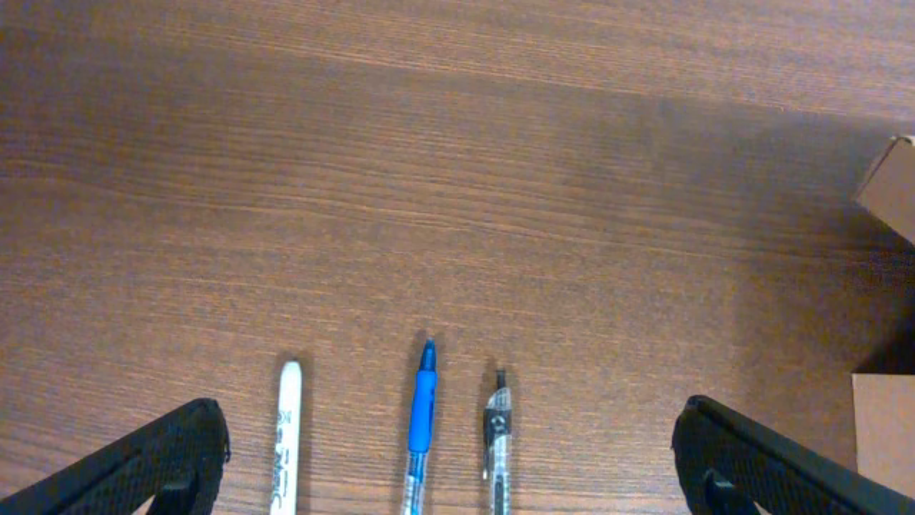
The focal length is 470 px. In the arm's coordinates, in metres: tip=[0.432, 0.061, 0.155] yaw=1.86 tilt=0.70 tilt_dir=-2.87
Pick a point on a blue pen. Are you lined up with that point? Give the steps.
Blue pen: pixel (426, 378)
Where the gripper would land, going straight down: (450, 394)
Gap right in the picture ≈ -0.012 m
Gap up in the picture ≈ 0.009 m
Picture right, in the arm's axes = (cos(yaw), sin(yaw)) = (cos(1.86), sin(1.86)) = (-0.285, 0.958)
Picture up, in the arm's axes = (-sin(yaw), cos(yaw)) = (-0.958, -0.285)
Move = gap right × picture right + gap up × picture up = -0.012 × (-0.285, 0.958) + 0.009 × (-0.958, -0.285) = (-0.005, -0.014) m
Goal = tip + move = (0.432, 0.061) + (-0.005, -0.014) = (0.427, 0.047) m
Length of the move = √((-0.005)² + (-0.014)²) = 0.015 m
Lined up (within 0.02 m)? 0.015 < 0.02, so yes
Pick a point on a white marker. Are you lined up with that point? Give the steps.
White marker: pixel (290, 379)
Where the gripper would land, going straight down: (450, 394)
Gap right in the picture ≈ -0.084 m
Gap up in the picture ≈ 0.007 m
Picture right, in the arm's axes = (cos(yaw), sin(yaw)) = (cos(1.86), sin(1.86)) = (-0.285, 0.958)
Picture up, in the arm's axes = (-sin(yaw), cos(yaw)) = (-0.958, -0.285)
Move = gap right × picture right + gap up × picture up = -0.084 × (-0.285, 0.958) + 0.007 × (-0.958, -0.285) = (0.017, -0.082) m
Goal = tip + move = (0.432, 0.061) + (0.017, -0.082) = (0.449, -0.021) m
Length of the move = √(0.017² + (-0.082)²) = 0.084 m
Lined up (within 0.02 m)? 0.084 ≥ 0.02, so no
